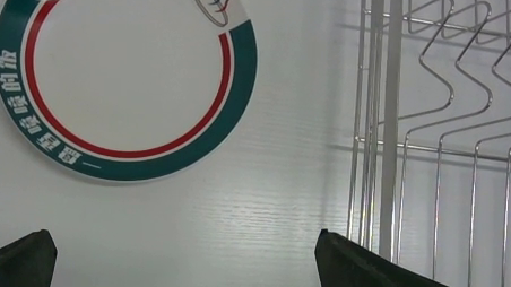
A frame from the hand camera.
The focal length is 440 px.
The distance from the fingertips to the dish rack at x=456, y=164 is 12.6 inches.
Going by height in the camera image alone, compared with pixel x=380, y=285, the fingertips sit higher.
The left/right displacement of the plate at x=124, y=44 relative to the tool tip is 2.1 inches left.
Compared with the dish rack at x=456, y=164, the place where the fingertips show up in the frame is lower.
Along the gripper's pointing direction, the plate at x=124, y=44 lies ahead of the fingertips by 9.1 inches.
